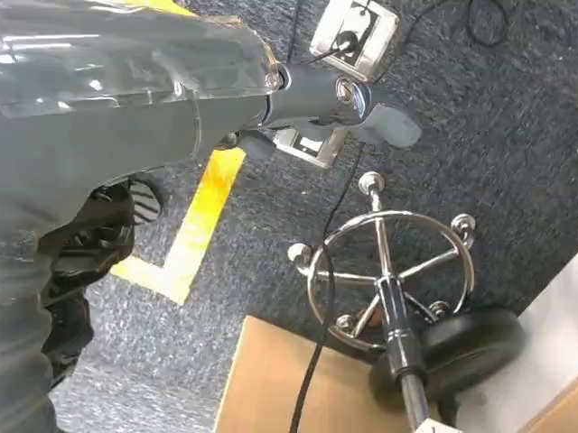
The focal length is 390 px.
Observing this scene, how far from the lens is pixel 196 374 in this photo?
39.05 inches

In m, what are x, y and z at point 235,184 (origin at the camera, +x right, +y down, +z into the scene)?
(-0.103, -0.063, 0.784)

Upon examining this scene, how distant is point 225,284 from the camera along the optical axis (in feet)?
2.884

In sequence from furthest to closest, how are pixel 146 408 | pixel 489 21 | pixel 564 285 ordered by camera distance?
pixel 146 408 → pixel 564 285 → pixel 489 21

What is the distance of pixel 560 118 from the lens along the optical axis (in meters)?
0.681

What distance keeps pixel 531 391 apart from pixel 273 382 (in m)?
0.509

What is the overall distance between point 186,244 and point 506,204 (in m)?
0.661

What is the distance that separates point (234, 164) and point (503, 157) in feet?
1.692

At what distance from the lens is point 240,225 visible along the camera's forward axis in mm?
819

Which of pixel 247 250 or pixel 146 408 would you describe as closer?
pixel 247 250

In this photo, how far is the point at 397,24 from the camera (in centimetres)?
64.5

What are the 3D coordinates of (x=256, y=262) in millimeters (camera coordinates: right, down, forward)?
(-67, 100, 852)

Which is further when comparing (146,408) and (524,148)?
(146,408)

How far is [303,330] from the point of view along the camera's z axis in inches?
36.03

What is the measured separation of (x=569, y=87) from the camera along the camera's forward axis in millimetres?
660

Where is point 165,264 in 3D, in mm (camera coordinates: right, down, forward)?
(-263, 104, 869)

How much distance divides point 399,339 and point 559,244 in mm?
462

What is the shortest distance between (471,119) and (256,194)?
43.0 cm

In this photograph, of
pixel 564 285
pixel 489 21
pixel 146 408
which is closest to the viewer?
pixel 489 21

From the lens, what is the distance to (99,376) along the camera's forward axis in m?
1.010

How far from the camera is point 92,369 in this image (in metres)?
1.002

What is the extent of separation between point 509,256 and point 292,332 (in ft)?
1.680

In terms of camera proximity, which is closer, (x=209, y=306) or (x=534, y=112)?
(x=534, y=112)
